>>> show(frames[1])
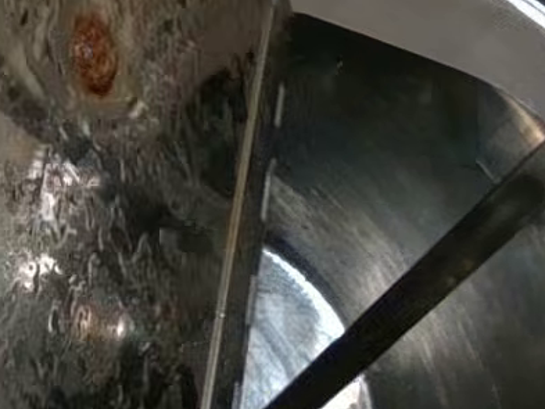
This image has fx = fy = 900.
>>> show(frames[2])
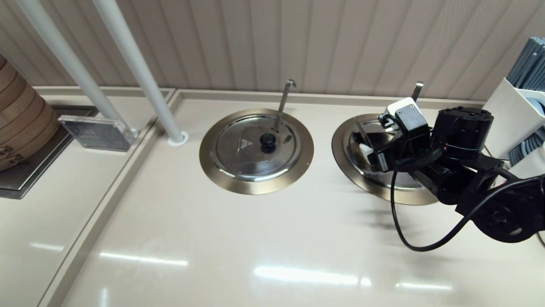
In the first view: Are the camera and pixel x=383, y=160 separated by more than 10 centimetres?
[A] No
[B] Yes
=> B
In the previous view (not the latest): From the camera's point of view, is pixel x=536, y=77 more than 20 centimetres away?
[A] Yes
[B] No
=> A
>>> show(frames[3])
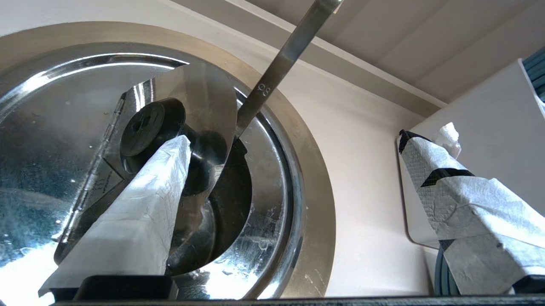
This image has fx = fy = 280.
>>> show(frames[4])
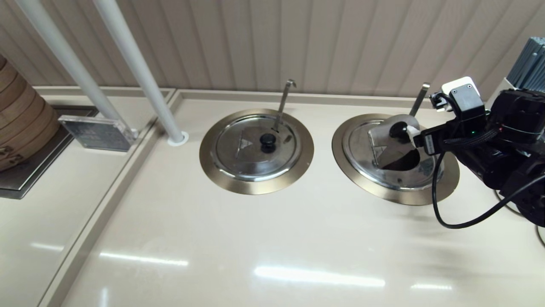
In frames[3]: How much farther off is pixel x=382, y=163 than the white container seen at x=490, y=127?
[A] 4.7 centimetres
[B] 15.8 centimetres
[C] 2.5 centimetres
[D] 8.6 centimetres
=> D
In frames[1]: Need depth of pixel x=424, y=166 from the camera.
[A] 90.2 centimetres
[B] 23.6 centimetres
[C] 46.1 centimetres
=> B
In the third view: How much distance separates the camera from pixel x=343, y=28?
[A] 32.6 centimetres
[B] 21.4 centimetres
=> A
